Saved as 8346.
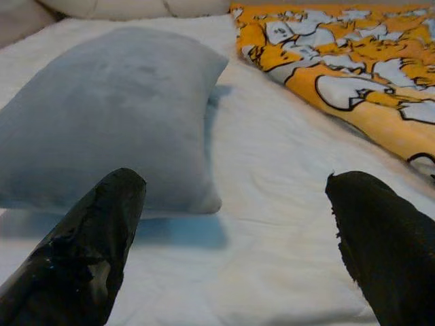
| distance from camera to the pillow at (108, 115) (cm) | 24 |
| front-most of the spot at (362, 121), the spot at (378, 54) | spot at (362, 121) |
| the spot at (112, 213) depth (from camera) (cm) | 7 |
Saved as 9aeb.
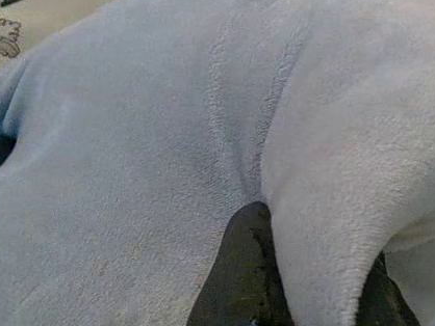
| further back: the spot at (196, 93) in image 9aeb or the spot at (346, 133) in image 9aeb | spot at (196, 93) in image 9aeb |
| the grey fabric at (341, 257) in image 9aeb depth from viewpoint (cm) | 6 |
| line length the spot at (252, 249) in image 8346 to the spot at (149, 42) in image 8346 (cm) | 28 |
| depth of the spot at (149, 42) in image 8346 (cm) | 35 |
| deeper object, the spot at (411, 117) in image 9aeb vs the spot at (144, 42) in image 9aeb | spot at (144, 42) in image 9aeb |
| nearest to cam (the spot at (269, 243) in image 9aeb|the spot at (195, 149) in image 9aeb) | spot at (269, 243) in image 9aeb |
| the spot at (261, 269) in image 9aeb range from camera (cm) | 6 |
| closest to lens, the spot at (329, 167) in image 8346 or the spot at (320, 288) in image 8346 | spot at (320, 288) in image 8346 |
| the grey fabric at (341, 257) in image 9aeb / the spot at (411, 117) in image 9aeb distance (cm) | 3 |
